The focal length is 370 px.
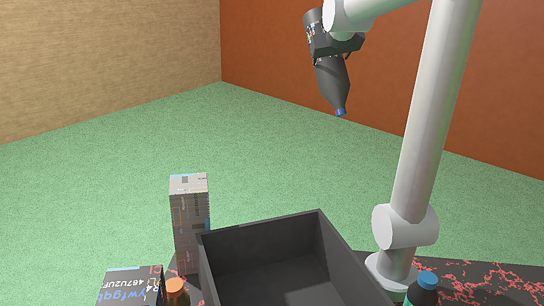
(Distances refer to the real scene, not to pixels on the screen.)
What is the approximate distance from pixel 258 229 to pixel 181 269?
0.178 m

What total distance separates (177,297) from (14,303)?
1588 millimetres

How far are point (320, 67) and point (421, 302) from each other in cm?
64.7

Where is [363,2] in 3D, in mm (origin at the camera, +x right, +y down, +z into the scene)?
(169, -279, 684)

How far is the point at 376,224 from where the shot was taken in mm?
704

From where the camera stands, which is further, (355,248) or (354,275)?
(355,248)

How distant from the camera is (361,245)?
2122 millimetres

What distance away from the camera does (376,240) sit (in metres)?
0.705

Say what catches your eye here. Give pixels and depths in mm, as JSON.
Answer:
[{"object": "box", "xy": [188, 217], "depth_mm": 689}, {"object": "bottle", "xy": [422, 291], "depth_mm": 608}]

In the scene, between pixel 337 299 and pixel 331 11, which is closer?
pixel 337 299

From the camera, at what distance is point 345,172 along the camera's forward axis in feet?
9.325

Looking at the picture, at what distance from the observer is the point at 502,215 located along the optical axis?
2425 mm

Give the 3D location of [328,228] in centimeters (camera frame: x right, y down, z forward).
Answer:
(11.2, 14.9, 72.7)

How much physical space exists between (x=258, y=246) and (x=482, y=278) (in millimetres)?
478

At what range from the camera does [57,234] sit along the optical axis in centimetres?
211.1

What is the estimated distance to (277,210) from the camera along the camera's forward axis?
7.824ft

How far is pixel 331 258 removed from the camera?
0.732 m

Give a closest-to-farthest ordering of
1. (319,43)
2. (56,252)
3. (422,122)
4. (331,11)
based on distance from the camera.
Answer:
(422,122) < (331,11) < (319,43) < (56,252)
